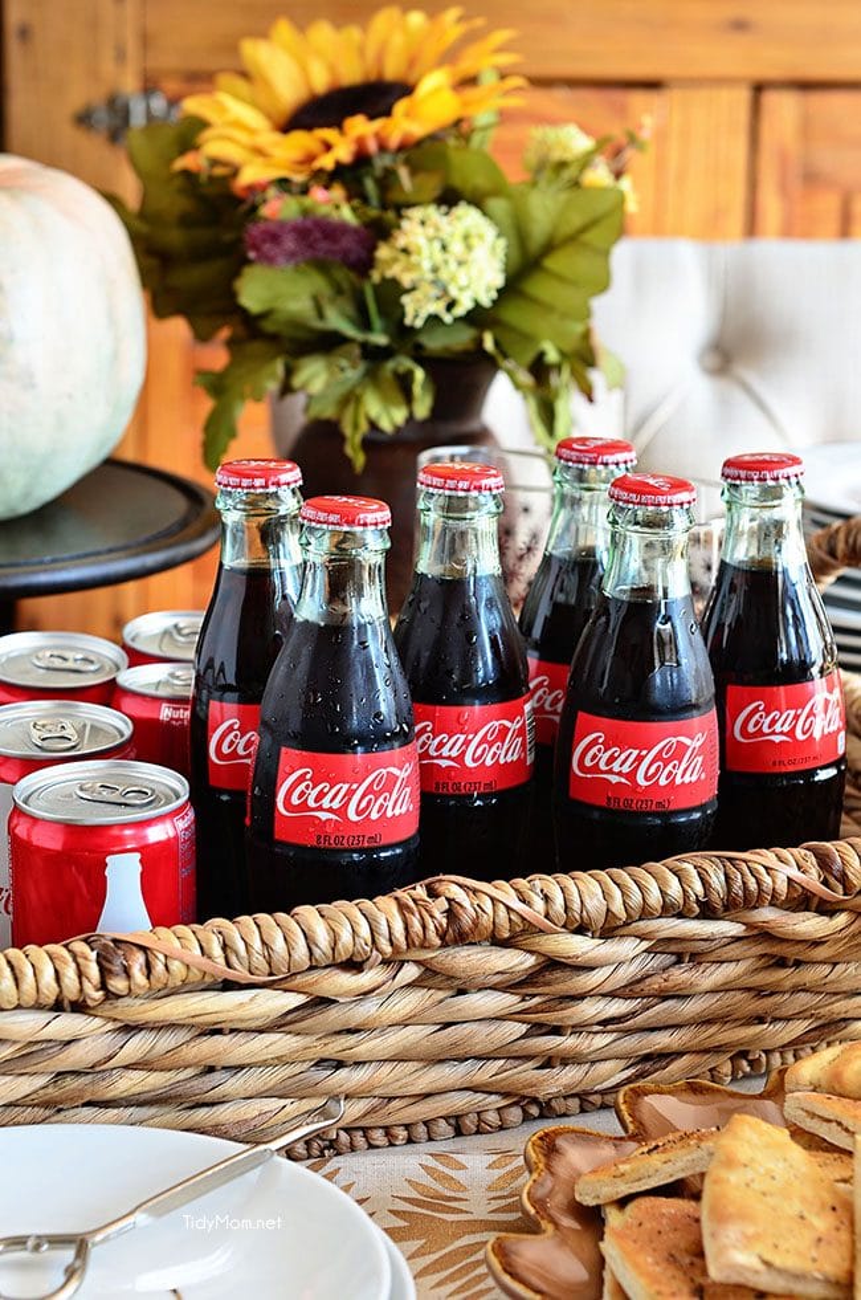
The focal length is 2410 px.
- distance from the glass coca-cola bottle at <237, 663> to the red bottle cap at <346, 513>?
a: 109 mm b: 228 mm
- a
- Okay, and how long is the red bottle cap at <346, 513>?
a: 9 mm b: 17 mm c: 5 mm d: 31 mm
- d
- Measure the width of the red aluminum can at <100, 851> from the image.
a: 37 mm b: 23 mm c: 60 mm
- c
